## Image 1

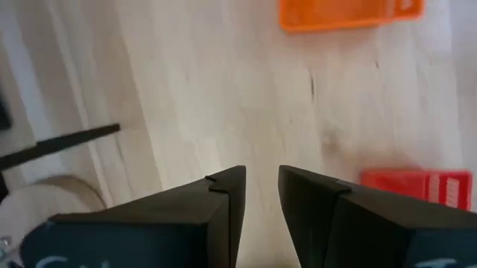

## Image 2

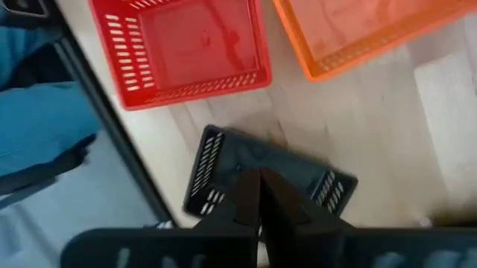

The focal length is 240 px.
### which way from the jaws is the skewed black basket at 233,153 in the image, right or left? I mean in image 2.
left

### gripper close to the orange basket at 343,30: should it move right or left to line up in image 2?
right

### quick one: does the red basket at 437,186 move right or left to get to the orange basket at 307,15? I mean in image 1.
left

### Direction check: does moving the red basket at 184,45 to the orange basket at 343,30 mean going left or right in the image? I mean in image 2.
right

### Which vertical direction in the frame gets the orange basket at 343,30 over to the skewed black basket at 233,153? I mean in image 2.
down

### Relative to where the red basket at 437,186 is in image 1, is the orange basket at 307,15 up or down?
up

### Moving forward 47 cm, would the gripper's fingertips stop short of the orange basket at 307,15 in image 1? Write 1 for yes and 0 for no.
0

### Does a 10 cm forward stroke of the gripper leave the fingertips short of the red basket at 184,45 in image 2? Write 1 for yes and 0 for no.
1

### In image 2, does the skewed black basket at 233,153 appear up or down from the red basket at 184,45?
down

